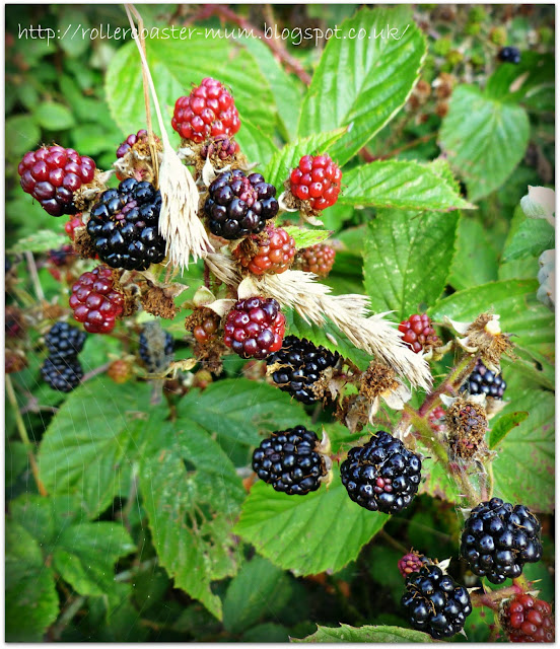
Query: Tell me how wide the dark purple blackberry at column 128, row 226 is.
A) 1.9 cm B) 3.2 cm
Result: A)
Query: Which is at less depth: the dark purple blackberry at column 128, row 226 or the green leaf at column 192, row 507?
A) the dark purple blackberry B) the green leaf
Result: A)
